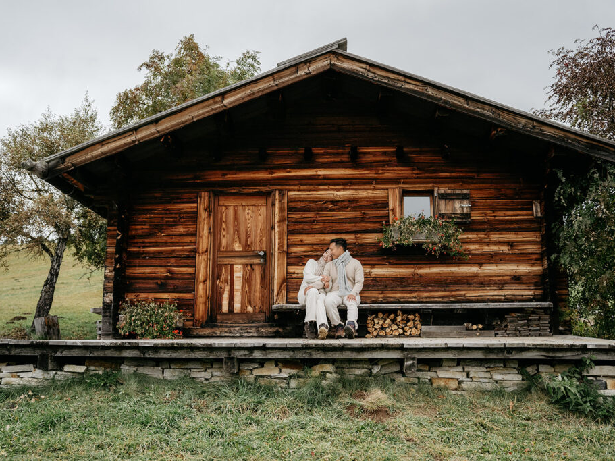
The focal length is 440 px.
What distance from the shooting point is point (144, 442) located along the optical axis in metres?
4.28

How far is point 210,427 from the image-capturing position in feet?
14.8

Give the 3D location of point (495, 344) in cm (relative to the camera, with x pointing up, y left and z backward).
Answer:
(-135, -222, -522)

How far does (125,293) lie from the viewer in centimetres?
717

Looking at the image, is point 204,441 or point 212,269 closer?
point 204,441

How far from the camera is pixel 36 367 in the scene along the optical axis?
19.0ft

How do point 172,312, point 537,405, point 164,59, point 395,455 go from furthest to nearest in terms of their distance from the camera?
1. point 164,59
2. point 172,312
3. point 537,405
4. point 395,455

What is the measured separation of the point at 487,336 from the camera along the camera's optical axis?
22.2 ft

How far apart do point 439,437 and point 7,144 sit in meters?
15.8

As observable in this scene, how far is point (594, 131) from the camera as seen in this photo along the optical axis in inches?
396

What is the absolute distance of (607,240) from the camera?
6316mm

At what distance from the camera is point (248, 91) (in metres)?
6.48

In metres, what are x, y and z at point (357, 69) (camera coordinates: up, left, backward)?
(2.36, -0.73, -6.48)

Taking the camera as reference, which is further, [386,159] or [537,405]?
[386,159]

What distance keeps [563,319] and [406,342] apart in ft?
10.6

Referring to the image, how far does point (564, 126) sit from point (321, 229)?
3.78 meters

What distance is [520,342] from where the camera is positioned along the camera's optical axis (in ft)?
17.2

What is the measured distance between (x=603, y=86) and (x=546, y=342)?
7.58 meters

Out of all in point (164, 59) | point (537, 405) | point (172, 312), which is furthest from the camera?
point (164, 59)

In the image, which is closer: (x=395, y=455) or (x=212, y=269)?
(x=395, y=455)

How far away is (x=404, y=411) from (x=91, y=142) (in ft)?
17.8

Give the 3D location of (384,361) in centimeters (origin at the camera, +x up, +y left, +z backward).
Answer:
(-167, -98, -562)

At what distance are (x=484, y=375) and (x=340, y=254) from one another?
2.58 meters
